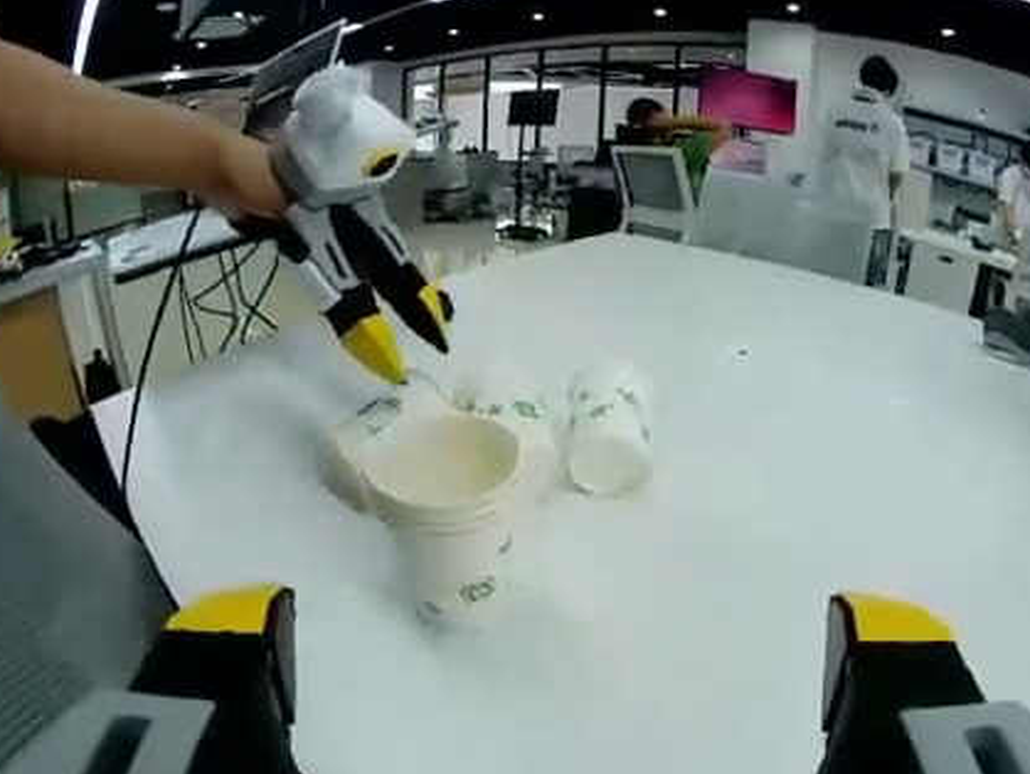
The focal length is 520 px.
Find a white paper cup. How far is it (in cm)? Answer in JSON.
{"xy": [607, 454], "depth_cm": 34.5}
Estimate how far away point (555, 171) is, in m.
5.08
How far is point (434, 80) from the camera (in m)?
5.28
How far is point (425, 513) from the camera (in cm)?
19.9
